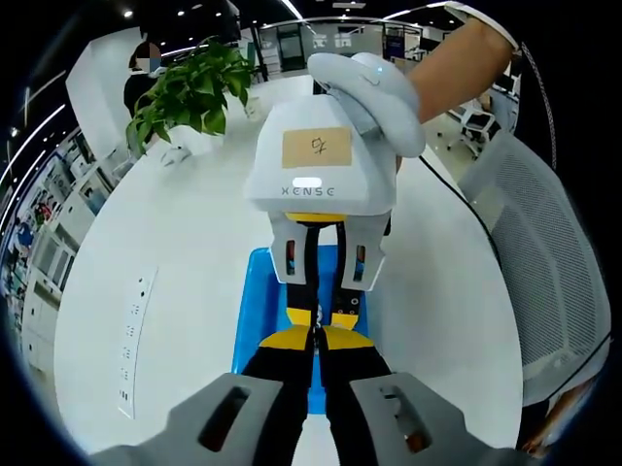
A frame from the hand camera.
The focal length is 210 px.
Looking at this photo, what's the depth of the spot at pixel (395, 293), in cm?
22.8 centimetres
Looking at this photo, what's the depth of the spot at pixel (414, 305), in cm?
21.5 centimetres
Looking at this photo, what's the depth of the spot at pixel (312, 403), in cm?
14.1 centimetres
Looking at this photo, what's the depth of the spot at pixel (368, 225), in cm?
13.5 centimetres
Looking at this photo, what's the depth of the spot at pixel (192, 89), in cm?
31.3 centimetres
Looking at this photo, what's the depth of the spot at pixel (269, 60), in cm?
402.1 centimetres
